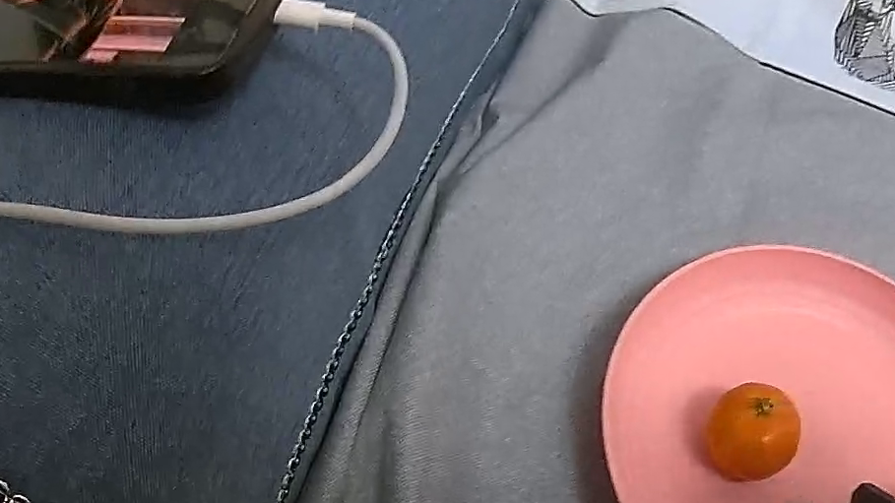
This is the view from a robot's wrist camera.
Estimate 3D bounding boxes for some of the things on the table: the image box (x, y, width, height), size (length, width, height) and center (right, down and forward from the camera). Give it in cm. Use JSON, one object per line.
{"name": "small orange tomato", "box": [705, 383, 96, 98], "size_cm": [3.5, 3.1, 3.2], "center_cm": [11.7, 7.3, 26.3]}

